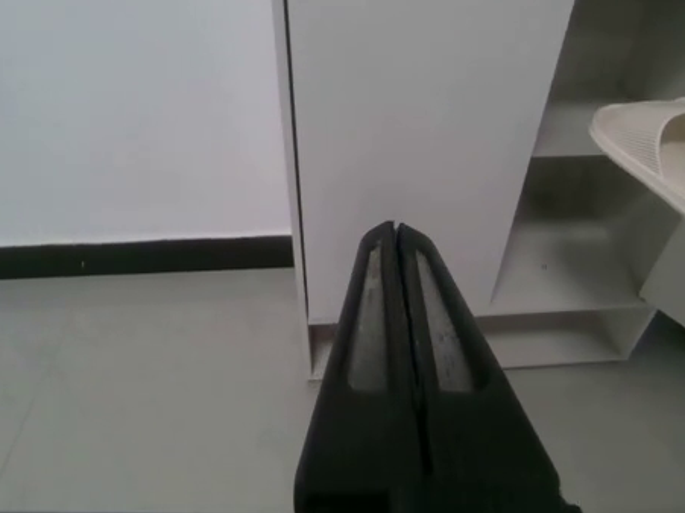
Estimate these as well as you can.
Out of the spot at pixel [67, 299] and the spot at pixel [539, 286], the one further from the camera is the spot at pixel [67, 299].
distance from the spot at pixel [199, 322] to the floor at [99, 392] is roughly 18 centimetres
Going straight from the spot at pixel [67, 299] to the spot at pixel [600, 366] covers 91 centimetres.
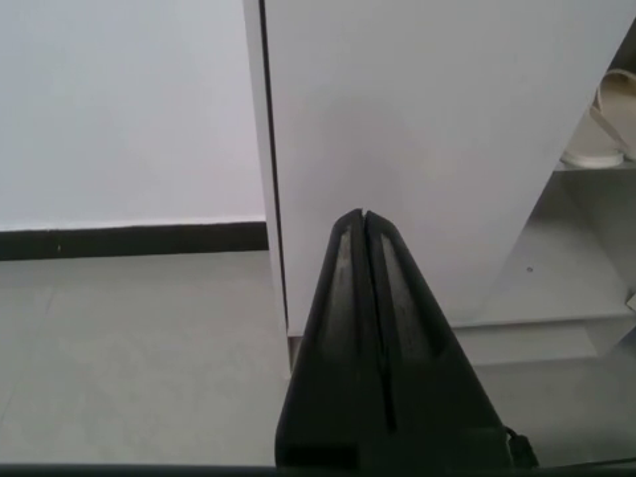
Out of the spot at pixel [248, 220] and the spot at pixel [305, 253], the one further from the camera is the spot at pixel [248, 220].
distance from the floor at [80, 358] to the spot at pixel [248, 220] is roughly 34 centimetres
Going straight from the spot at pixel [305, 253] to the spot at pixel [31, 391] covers 51 centimetres.
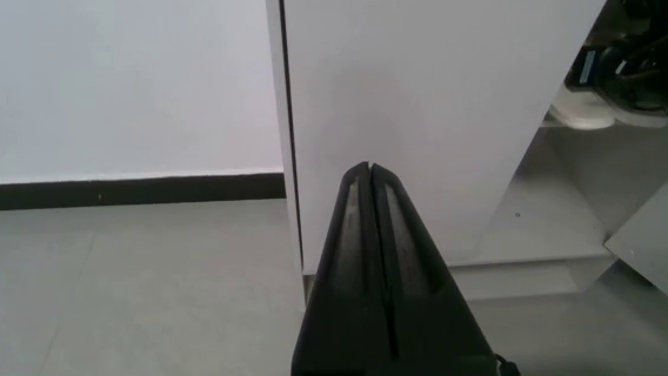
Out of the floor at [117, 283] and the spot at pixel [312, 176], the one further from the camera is the floor at [117, 283].
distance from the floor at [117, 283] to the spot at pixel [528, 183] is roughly 75 centimetres
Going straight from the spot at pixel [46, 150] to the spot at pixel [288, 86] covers 60 centimetres.
